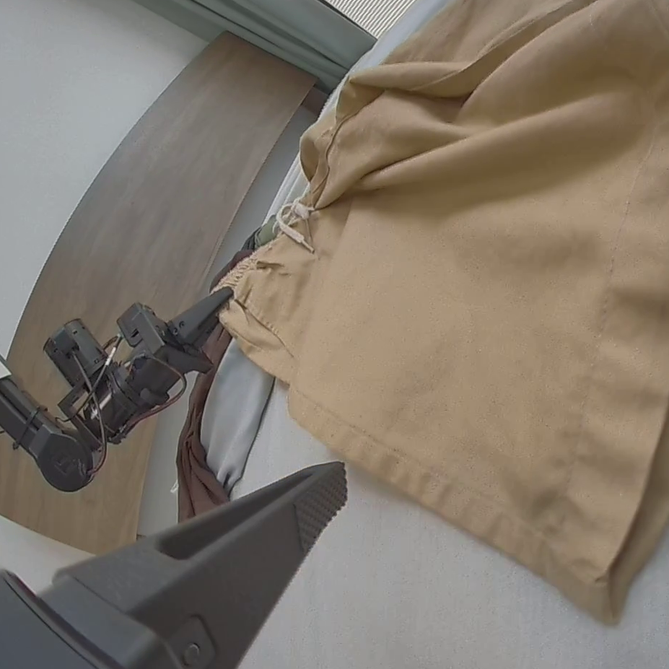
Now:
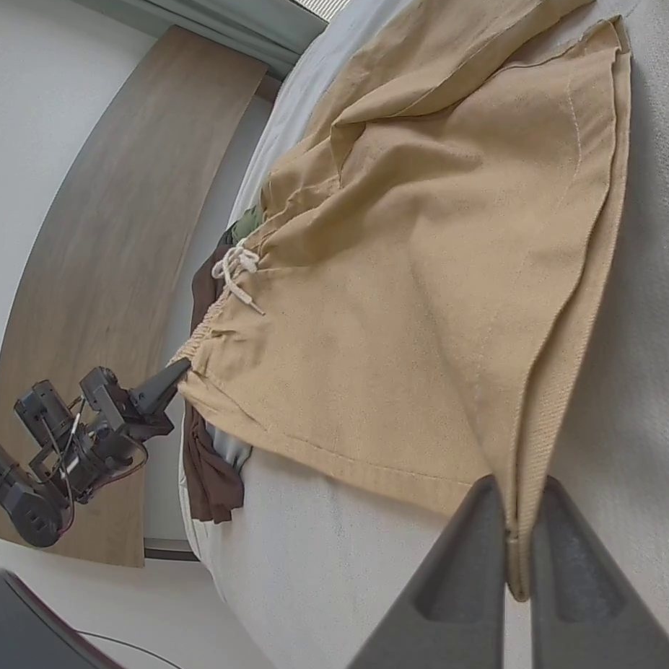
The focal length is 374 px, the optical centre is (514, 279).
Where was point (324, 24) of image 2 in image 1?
[374, 40]
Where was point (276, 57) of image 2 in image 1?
[325, 71]
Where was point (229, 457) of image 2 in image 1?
[220, 474]
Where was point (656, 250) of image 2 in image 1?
out of view
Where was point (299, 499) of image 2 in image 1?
hidden
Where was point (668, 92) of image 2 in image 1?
out of view
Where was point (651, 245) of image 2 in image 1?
out of view
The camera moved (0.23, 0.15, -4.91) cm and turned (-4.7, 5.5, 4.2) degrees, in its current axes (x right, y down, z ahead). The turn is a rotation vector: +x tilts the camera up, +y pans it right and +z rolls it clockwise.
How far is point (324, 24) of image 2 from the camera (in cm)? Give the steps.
Match in image 1: (374, 40)
Lens distortion: too large to triangulate
Depth by eye ≈ 100.7 cm
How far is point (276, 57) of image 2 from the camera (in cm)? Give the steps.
Match in image 1: (325, 71)
Lens distortion: too large to triangulate
Depth by eye ≈ 104.3 cm
